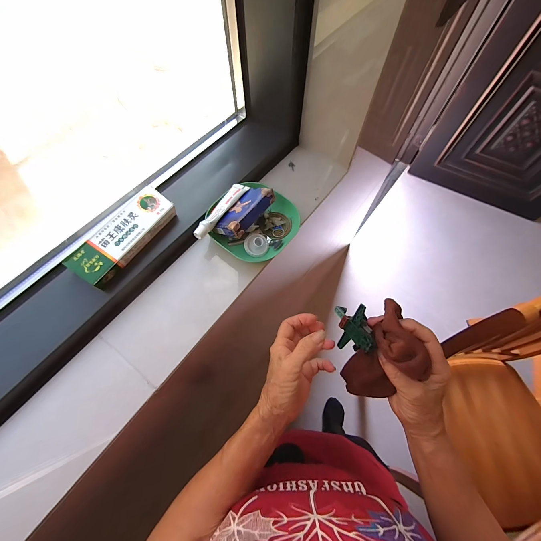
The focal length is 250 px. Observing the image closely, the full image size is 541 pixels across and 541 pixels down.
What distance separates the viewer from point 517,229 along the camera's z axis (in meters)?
1.41

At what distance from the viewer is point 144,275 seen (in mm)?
350

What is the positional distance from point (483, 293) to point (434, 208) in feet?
2.05

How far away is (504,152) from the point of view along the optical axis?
4.275 feet

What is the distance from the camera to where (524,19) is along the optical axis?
0.99m

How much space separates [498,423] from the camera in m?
0.72

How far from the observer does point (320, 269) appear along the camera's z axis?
1306 mm

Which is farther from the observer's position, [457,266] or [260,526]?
[457,266]

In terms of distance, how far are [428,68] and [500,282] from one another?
1191mm

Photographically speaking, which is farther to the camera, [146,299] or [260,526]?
[146,299]

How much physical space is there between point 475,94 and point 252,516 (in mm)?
1807

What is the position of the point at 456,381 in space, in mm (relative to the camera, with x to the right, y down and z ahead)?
(570, 341, 766)

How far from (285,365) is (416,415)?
5.85 inches

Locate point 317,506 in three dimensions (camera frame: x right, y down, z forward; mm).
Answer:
(47, 240, 253)

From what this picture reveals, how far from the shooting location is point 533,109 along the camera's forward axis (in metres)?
1.14

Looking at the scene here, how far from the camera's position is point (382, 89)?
155.3cm

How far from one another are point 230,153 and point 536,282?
1753 millimetres

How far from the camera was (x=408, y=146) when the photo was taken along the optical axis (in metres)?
1.62

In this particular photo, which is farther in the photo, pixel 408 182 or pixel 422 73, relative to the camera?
pixel 408 182

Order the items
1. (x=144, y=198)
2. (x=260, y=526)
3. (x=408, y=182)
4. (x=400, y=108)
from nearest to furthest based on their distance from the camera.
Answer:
(x=260, y=526), (x=144, y=198), (x=400, y=108), (x=408, y=182)

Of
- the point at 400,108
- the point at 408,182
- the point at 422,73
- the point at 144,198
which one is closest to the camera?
the point at 144,198

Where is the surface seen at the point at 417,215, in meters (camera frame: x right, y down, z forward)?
(1.017, -0.378, 1.722)

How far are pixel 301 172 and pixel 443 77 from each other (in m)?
1.45
